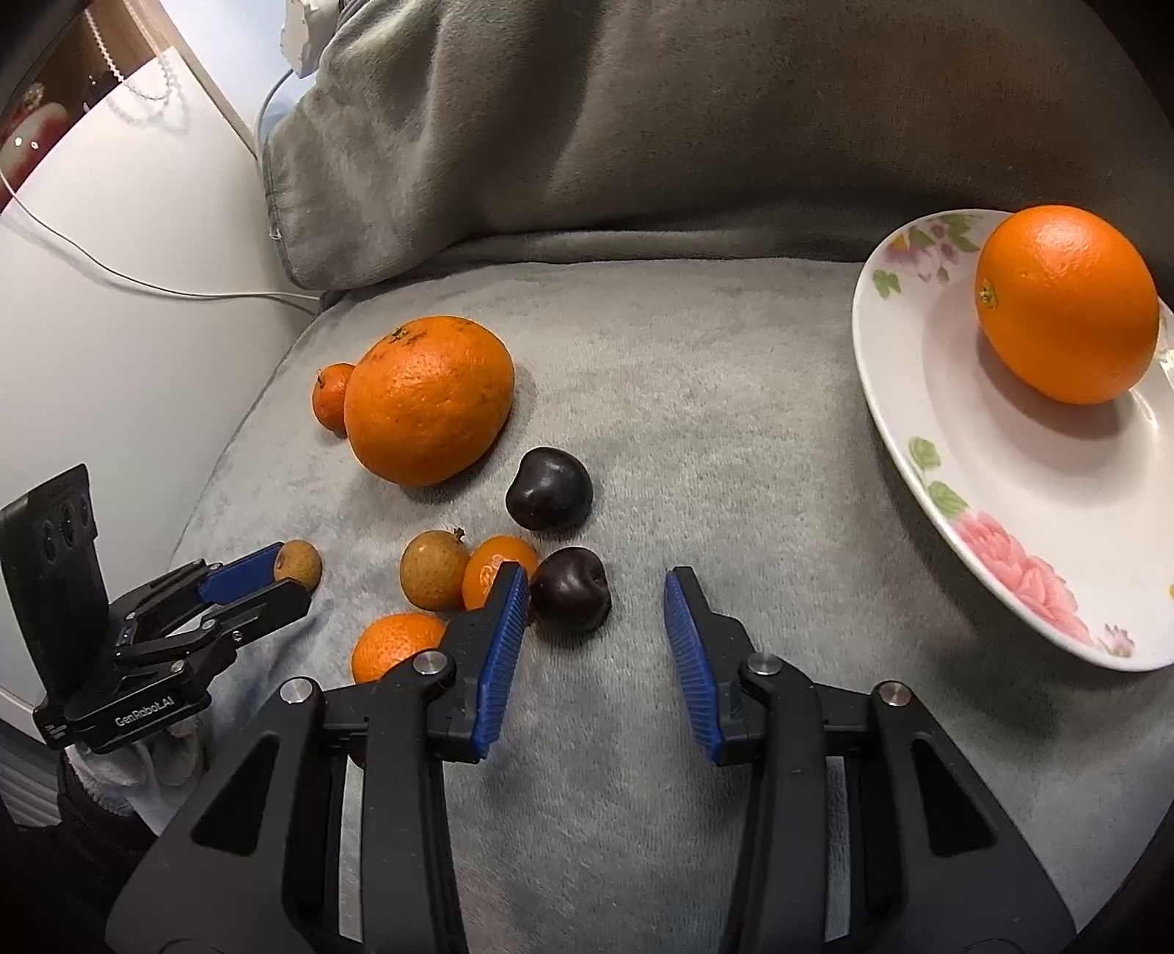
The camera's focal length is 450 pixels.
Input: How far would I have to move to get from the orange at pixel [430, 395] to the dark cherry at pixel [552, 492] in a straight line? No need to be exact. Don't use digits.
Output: six centimetres
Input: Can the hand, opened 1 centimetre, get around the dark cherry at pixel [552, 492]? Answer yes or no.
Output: no
